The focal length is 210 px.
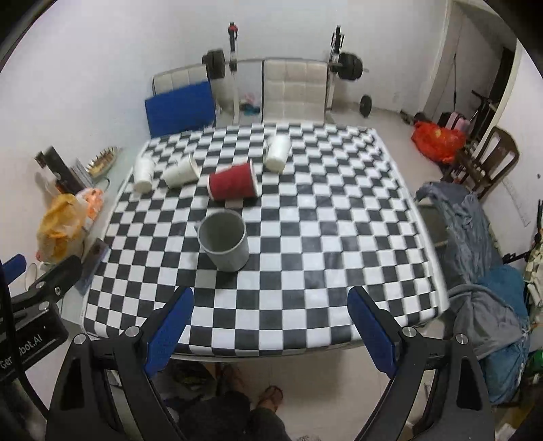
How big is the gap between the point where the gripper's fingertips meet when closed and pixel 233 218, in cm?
25.1

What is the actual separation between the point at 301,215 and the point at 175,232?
0.978ft

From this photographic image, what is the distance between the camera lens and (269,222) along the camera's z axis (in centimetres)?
47.2

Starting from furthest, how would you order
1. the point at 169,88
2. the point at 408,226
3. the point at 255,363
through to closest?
1. the point at 169,88
2. the point at 255,363
3. the point at 408,226

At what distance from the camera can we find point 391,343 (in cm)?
6.6

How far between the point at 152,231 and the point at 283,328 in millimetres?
376

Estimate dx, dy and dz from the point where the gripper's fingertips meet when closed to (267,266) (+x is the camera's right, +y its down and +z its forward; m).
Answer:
(-0.006, 0.036, 0.289)

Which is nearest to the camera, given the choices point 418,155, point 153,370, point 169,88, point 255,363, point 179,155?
point 153,370

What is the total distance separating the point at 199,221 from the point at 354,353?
101.2 centimetres

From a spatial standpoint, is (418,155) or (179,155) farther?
(418,155)

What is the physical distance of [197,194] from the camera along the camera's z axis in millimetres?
516

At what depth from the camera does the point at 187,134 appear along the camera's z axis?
671mm

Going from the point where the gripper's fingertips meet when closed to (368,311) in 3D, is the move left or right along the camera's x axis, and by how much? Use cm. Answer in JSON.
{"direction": "right", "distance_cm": 4.7}

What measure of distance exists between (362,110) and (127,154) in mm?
2538

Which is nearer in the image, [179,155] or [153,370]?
[153,370]

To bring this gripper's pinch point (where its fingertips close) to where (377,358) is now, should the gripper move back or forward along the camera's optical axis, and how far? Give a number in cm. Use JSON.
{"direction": "back", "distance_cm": 5.6}

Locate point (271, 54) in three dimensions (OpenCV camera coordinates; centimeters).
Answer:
(0.8, -184.2, 161.8)

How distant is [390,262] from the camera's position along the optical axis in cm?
41.9

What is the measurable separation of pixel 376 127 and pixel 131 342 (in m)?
2.675

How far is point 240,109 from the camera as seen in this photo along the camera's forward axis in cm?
209.4

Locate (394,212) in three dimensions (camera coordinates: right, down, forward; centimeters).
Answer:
(33.0, -4.8, 49.1)

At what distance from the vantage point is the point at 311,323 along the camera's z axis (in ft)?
1.179

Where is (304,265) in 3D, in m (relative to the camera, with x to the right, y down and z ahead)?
(0.068, 0.070, 0.420)

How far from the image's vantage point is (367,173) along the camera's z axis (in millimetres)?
563

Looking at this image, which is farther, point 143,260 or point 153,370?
point 143,260

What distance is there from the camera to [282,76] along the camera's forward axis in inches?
39.72

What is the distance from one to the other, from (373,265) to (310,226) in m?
0.166
